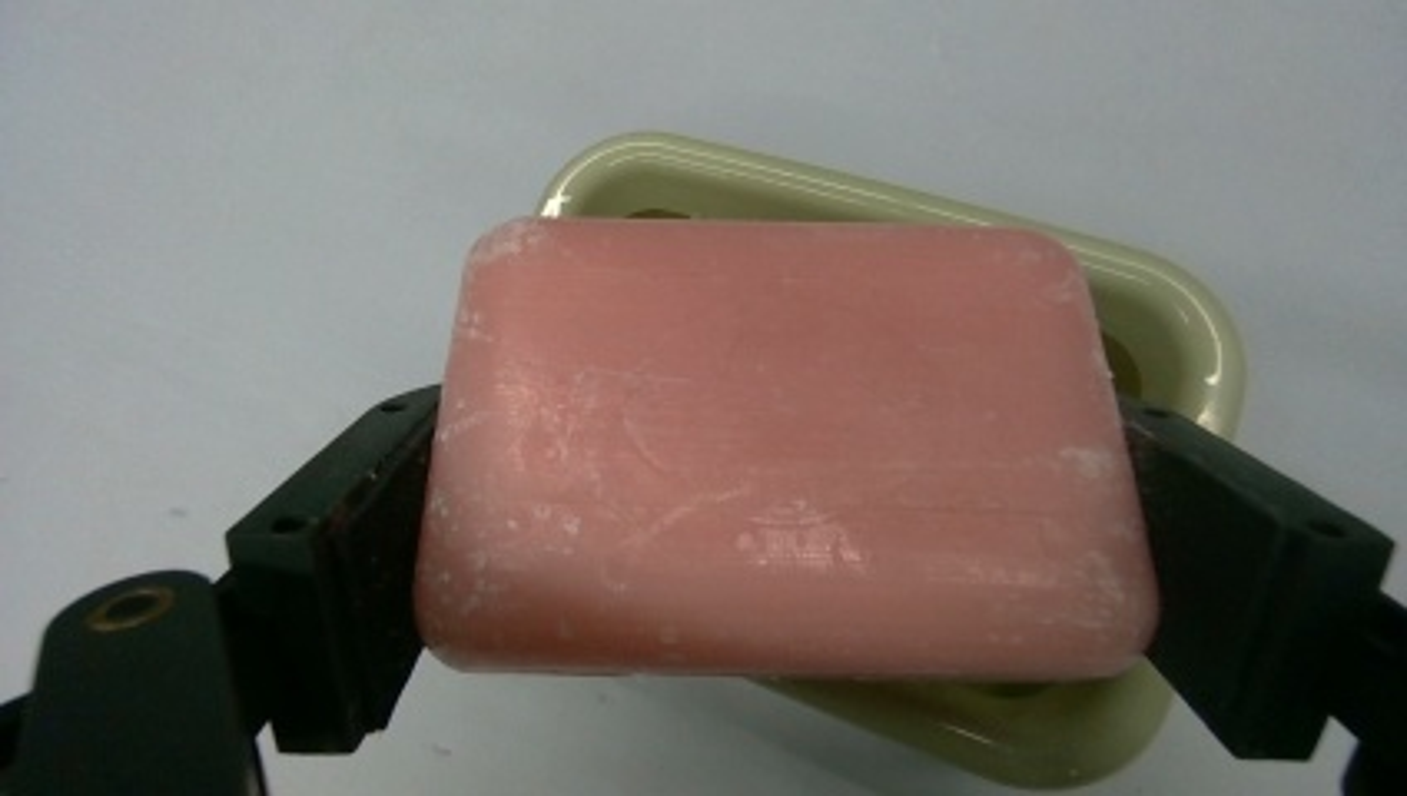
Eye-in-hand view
How wide is the pink soap bar @ (x=784, y=475), so I know how far to open the claw? (Unit: inches) Return JSON.
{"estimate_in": 1.9}

How long is the pink soap bar @ (x=784, y=475) please? (Unit: inches) Return JSON.
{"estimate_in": 2.8}

In terms of distance to the camera, which is greater: the pink soap bar @ (x=784, y=475) or the pale green soap dish @ (x=1043, y=737)? Return JSON.
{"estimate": "pale green soap dish"}

